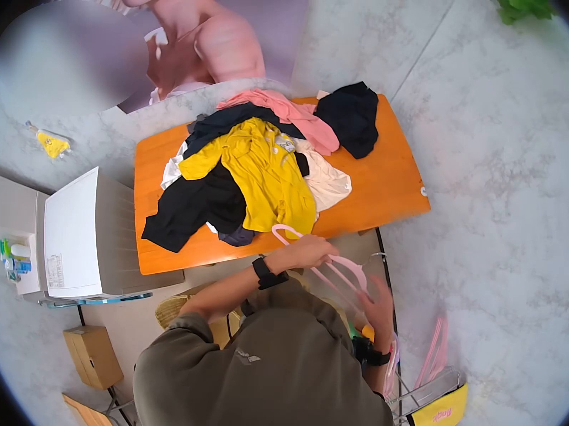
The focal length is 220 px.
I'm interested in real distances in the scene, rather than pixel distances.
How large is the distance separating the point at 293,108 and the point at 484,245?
84.4 centimetres

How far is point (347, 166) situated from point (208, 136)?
0.511 metres

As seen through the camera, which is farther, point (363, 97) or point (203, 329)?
point (363, 97)

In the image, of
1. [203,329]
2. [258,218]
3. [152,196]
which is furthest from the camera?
[152,196]

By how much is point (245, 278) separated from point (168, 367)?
0.876 feet

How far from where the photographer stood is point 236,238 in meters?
0.688

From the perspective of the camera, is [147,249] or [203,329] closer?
[203,329]

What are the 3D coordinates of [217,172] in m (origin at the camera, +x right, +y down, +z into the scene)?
(-0.197, -0.121, 0.620)

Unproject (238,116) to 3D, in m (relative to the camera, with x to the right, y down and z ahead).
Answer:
(-0.163, -0.340, 0.705)

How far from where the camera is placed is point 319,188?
2.466ft

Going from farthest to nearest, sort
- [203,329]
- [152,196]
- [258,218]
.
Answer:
[152,196]
[258,218]
[203,329]

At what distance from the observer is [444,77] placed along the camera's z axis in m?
0.519

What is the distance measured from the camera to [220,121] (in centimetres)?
67.8

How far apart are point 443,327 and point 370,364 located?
0.620 metres

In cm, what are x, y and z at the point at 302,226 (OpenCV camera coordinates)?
(5.8, 4.4, 70.5)

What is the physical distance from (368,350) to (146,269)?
776mm

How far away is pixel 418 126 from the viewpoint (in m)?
0.783

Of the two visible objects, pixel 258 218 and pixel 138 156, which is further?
pixel 138 156

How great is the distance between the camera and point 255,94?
0.696 meters

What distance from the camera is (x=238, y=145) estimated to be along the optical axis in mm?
649

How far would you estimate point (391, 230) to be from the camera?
50.30 inches

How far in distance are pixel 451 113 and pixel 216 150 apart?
2.771ft

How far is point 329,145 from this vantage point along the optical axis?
0.741m
